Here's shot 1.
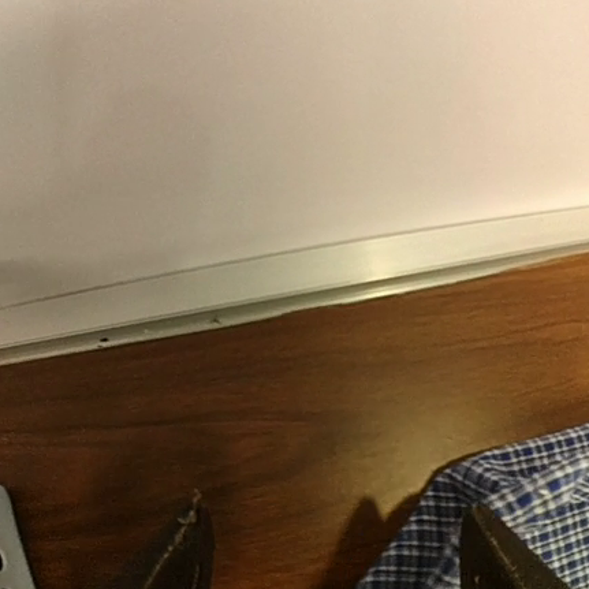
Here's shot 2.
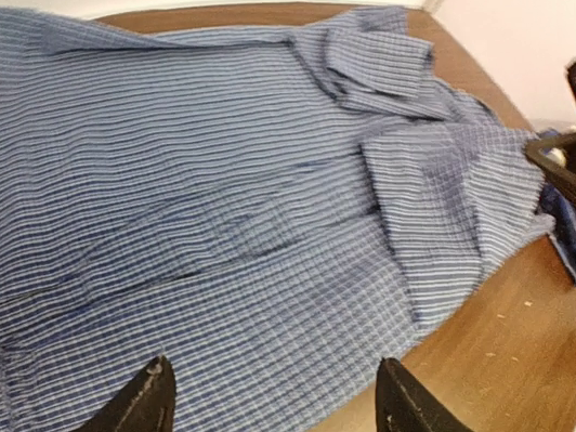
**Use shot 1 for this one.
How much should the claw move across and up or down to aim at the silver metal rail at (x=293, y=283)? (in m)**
Left 0.018 meters, then up 0.011 meters

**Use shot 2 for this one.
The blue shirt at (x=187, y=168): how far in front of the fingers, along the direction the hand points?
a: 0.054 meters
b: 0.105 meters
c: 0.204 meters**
c

